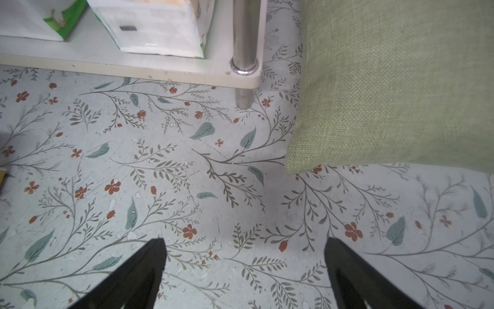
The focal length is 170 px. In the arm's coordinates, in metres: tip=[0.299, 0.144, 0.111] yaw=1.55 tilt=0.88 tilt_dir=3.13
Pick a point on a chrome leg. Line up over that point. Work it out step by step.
Chrome leg: pixel (244, 63)
Where the gripper would land: (246, 242)
Error right in the picture: about -0.003 m
Error up in the picture: about 0.155 m
Picture right, in the arm's axes = (cos(yaw), sin(yaw)) = (cos(1.55), sin(1.55)) = (0.021, 1.000)
Picture up, in the arm's axes = (-sin(yaw), cos(yaw)) = (-1.000, 0.021)
Move = error right * picture right + error up * picture up = -0.003 * (0.021, 1.000) + 0.155 * (-1.000, 0.021) = (-0.155, 0.000) m
New position = tip + move = (0.299, 0.144) + (-0.155, 0.000) = (0.144, 0.144) m
Distance to move = sqrt((-0.155)^2 + 0.000^2) = 0.155 m
Lined up before moving (within 0.02 m)? 0.155 >= 0.02, so no
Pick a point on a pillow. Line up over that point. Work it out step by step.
Pillow: pixel (397, 87)
Where the gripper would land: (246, 242)
Error right in the picture: about 0.112 m
Error up in the picture: about 0.102 m
Picture right, in the arm's axes = (cos(yaw), sin(yaw)) = (cos(1.55), sin(1.55)) = (0.021, 1.000)
Picture up, in the arm's axes = (-sin(yaw), cos(yaw)) = (-1.000, 0.021)
Move = error right * picture right + error up * picture up = 0.112 * (0.021, 1.000) + 0.102 * (-1.000, 0.021) = (-0.100, 0.114) m
New position = tip + move = (0.299, 0.144) + (-0.100, 0.114) = (0.199, 0.258) m
Distance to move = sqrt((-0.100)^2 + 0.114^2) = 0.152 m
Lined up before moving (within 0.02 m)? 0.152 >= 0.02, so no
